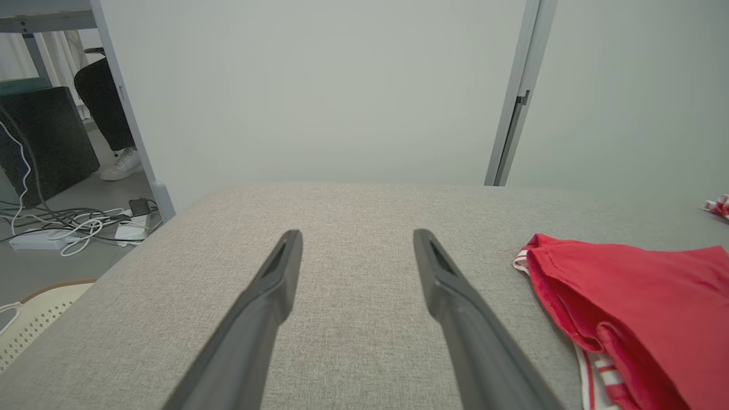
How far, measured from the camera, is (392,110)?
69.5 centimetres

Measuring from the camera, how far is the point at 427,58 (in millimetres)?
640

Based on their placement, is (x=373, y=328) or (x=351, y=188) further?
(x=351, y=188)

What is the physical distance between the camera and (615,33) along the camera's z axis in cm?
60.5

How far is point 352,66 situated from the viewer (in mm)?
649

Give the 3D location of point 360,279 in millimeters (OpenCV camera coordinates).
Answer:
(-1, 78, 270)

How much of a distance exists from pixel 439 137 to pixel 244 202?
1.663 ft

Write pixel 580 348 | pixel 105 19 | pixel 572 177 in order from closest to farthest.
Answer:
pixel 580 348
pixel 105 19
pixel 572 177

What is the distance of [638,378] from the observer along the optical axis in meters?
0.161

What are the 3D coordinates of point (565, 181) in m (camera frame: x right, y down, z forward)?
(0.574, -0.049, 0.774)

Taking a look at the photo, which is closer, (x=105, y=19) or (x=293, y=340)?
(x=293, y=340)

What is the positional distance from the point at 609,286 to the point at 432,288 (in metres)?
0.225

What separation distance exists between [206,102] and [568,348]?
797 millimetres

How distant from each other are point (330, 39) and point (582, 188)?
0.787 metres

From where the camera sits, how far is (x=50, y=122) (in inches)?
36.25

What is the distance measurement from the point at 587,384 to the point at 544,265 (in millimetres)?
92

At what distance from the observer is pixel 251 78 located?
2.152 feet

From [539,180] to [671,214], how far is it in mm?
386

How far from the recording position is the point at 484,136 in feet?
2.372

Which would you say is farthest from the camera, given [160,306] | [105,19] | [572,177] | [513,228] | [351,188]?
[572,177]

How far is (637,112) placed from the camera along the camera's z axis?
2.224 ft

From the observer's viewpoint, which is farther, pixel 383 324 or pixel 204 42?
pixel 204 42

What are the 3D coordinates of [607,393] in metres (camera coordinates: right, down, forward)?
(0.158, 0.126, 0.170)
